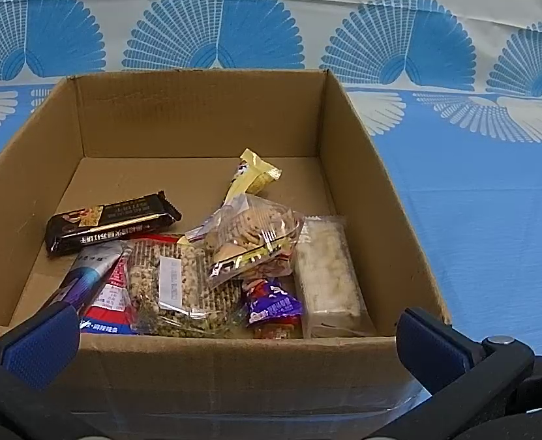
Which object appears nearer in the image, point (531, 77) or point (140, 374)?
point (140, 374)

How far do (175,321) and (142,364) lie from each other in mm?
91

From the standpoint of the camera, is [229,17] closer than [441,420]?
No

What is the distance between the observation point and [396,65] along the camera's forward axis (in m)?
0.726

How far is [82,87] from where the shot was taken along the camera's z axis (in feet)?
1.517

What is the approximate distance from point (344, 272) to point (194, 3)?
0.498 metres

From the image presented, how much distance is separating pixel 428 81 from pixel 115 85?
1.664 feet

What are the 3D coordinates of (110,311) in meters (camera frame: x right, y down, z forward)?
(-0.110, 0.064, 0.321)

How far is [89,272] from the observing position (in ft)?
1.149

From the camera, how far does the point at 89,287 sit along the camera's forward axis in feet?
1.107

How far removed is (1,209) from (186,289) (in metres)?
0.153

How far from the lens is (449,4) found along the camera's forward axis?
0.687 meters

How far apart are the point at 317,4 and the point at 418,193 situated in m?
0.343

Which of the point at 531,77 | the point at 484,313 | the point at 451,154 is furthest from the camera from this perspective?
the point at 531,77

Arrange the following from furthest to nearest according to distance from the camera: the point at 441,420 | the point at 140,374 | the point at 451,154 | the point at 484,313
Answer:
the point at 451,154 > the point at 484,313 > the point at 140,374 > the point at 441,420

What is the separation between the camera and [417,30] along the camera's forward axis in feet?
2.306

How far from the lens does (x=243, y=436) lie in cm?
24.1

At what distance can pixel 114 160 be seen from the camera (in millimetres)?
512

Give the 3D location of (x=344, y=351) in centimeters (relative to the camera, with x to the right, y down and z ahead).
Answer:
(3.3, 5.8, 20.8)

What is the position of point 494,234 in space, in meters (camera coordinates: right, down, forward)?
(0.226, 0.017, 0.459)

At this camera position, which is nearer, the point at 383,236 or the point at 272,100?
the point at 383,236

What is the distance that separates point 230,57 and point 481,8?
0.420 metres

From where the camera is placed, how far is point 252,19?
0.676m
